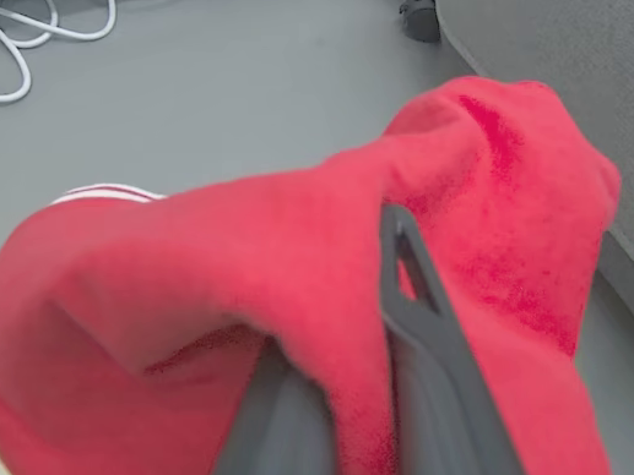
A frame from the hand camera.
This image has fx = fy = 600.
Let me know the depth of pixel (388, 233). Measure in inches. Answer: 3.6
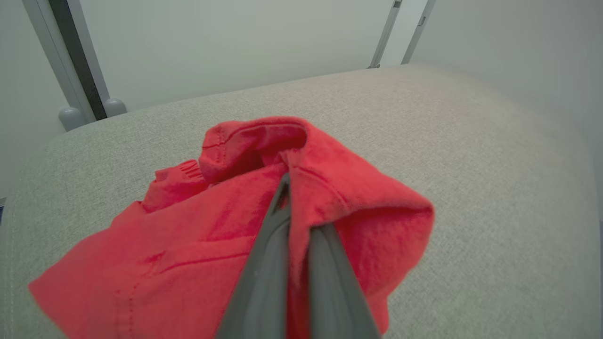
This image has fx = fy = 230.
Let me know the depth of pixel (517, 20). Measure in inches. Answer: 25.4
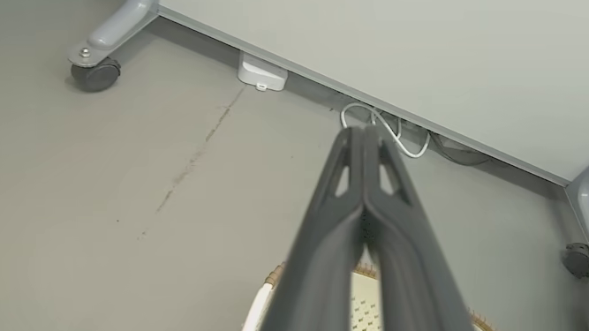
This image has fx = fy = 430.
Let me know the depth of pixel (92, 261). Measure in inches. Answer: 22.0
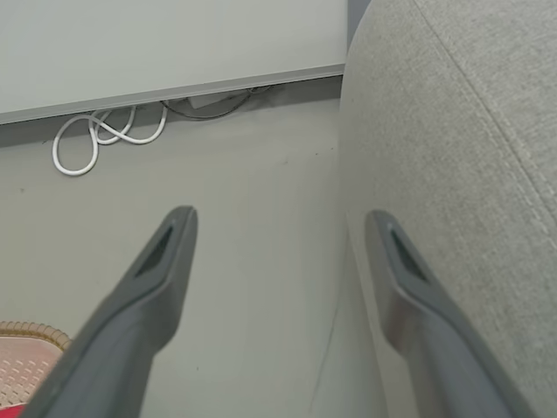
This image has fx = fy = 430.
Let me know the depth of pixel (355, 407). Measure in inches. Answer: 16.6
